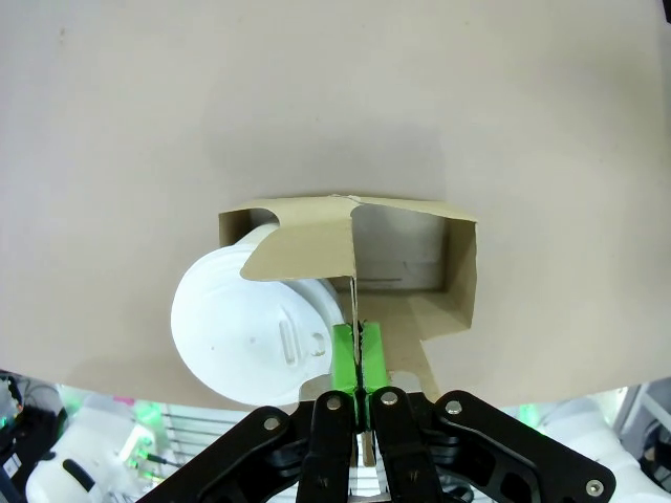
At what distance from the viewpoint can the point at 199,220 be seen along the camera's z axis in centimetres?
34.2

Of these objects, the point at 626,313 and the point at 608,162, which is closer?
the point at 608,162

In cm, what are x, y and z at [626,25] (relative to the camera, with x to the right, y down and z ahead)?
(32.5, -25.8, 27.3)

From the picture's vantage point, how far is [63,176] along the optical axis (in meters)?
0.33

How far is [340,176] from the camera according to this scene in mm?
329

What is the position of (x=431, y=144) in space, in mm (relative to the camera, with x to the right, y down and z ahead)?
(85, -100, 319)

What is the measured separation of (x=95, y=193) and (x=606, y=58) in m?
0.56

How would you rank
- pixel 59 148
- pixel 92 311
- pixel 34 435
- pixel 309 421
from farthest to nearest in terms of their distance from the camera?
pixel 34 435 > pixel 92 311 > pixel 59 148 > pixel 309 421

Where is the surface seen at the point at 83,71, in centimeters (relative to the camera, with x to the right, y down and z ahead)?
(-26.7, -19.7, 30.6)

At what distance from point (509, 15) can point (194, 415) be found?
2.279 ft

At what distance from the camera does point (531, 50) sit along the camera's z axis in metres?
0.29

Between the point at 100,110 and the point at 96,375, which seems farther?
the point at 96,375

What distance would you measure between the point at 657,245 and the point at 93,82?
0.65 metres

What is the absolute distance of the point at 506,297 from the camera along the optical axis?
1.150ft

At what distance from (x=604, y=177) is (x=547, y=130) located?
0.08 metres

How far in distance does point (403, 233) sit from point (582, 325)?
23.5 centimetres

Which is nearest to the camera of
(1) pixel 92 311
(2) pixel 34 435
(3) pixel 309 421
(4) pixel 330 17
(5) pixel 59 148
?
(3) pixel 309 421

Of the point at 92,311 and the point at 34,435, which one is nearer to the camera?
the point at 92,311

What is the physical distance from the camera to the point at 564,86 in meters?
0.30

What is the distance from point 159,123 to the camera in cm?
32.0

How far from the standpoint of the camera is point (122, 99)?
12.36 inches

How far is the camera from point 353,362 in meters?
0.13

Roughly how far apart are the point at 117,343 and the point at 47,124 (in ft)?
0.87
